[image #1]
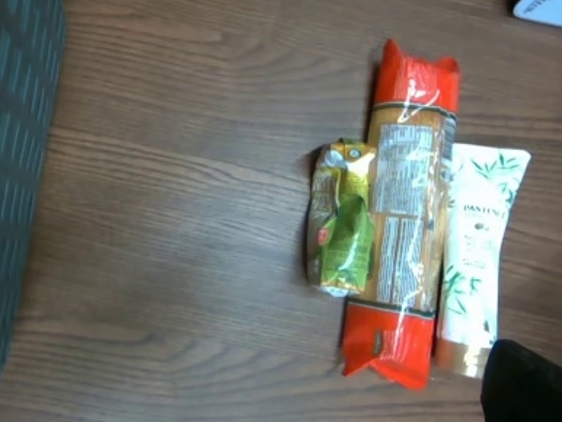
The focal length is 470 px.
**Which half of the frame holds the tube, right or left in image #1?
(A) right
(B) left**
A

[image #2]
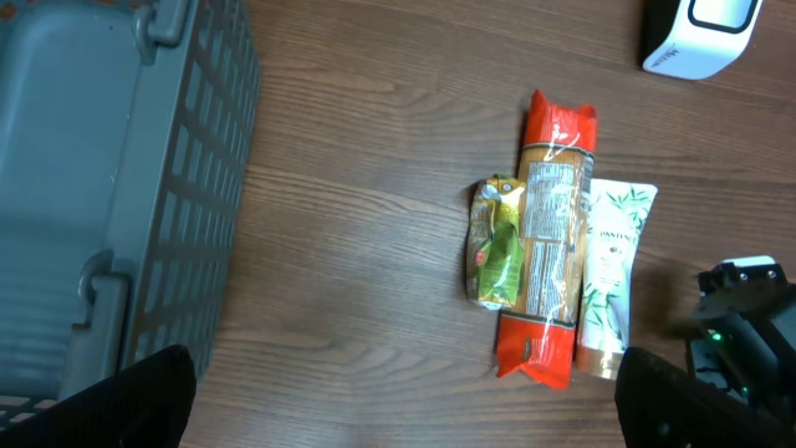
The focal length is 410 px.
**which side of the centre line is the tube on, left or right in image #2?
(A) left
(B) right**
B

